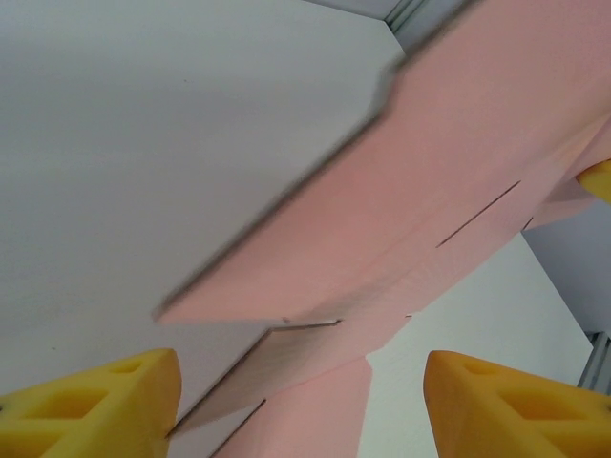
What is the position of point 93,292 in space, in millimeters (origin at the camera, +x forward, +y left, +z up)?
(245, 138, -42)

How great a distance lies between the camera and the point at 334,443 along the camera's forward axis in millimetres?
283

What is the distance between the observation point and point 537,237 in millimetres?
704

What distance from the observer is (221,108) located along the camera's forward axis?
392mm

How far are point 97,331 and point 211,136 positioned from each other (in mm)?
207

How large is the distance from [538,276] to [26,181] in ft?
2.33

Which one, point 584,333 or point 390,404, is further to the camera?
point 584,333

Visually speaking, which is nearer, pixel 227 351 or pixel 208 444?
pixel 208 444

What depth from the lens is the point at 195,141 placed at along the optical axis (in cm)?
35.2

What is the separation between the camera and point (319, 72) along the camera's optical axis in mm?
540

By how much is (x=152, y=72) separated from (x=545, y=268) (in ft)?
2.41

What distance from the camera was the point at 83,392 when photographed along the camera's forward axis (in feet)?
0.23

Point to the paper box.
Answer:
[430, 191]

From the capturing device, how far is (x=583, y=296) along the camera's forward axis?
674mm

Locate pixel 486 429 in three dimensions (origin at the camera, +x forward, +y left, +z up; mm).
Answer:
(64, -32, -35)

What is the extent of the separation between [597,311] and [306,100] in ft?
2.09

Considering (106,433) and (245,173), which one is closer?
(106,433)

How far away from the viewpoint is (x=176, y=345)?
0.26 m
